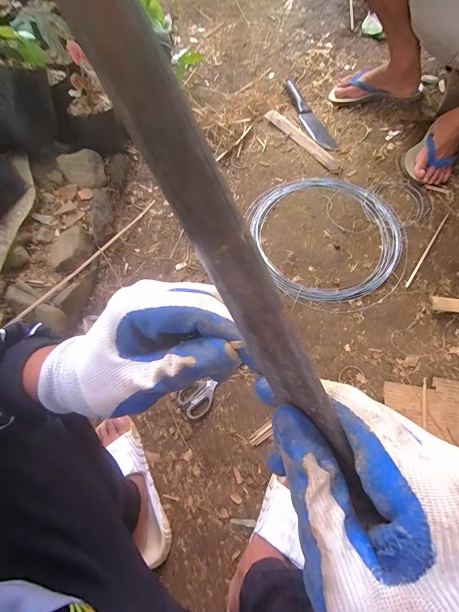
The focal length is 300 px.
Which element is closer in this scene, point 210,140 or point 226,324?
point 226,324

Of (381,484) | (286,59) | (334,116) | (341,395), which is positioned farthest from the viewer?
(286,59)

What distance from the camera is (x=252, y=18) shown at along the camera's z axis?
111.6cm

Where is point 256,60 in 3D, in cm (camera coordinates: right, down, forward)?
(9.7, -86.8, 106.7)

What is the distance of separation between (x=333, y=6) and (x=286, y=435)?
1.481m

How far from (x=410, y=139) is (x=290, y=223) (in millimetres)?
425

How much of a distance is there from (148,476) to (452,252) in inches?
33.73

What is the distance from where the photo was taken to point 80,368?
0.610ft

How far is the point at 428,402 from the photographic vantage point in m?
0.625

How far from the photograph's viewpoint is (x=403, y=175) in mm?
805

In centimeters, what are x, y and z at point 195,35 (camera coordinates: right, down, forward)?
(-13.0, -102.7, 114.2)

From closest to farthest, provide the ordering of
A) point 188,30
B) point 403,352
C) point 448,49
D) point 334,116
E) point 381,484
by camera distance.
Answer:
point 381,484, point 403,352, point 448,49, point 334,116, point 188,30

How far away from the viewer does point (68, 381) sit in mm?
193

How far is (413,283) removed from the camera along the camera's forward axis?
2.333ft

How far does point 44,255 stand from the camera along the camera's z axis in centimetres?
74.1

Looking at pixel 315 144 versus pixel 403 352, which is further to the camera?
pixel 315 144

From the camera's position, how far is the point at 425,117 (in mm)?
862

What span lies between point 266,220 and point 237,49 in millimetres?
766

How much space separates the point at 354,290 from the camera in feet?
2.321

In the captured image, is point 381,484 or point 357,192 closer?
point 381,484

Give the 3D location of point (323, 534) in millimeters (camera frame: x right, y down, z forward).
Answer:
(35, 86, 113)

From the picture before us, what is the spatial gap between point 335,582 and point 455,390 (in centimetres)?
68.6

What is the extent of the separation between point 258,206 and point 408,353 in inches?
20.21
